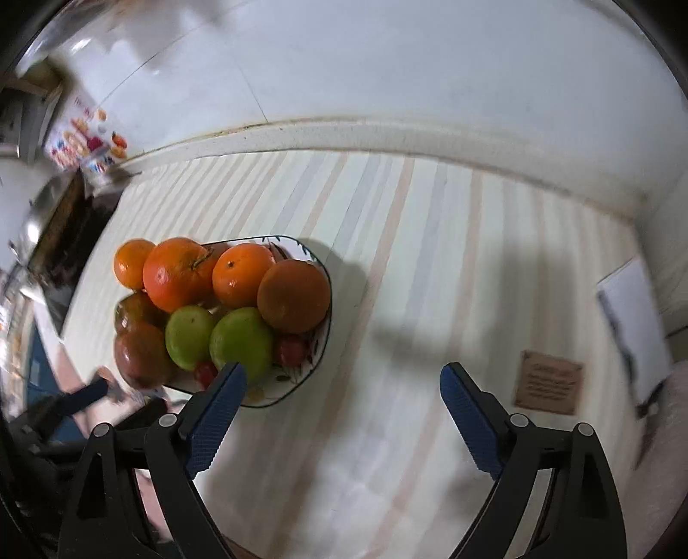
Prompt: How far apart, point to point, are the surface at column 264, row 370 and the surface at column 382, row 484? Give it in centimeters. No need to be exact.
Response: 13 centimeters.

Prompt: Say the depth of the surface at column 264, row 370. Give it in centimeters. No need to be exact.
Response: 19 centimeters.

Prompt: How far does the surface at column 319, row 286 lie from the point of view of this shot? Give it in centimeters. No need to be exact.
Response: 18 centimeters.

Prompt: Distance between the surface at column 496, row 380 and the surface at column 330, row 436 please
Give it in centimeters. No need to be exact.
Response: 14 centimeters.

Prompt: Camera-to-surface at column 382, row 484 range? Give it in centimeters. No need to be exact.
Response: 17 centimeters.

Prompt: Please tell me the depth of the surface at column 198, row 477 as seen from the camera. Give it in centimeters. No need to be exact.
Response: 19 centimeters.

Prompt: So how far is the surface at column 319, row 286 from the surface at column 445, row 99? Give it in centimeters. No need to be exact.
Response: 24 centimeters.

Prompt: What depth does the camera see the surface at column 496, row 380 at? Give it in centimeters. No need to be exact.
Response: 18 centimeters.

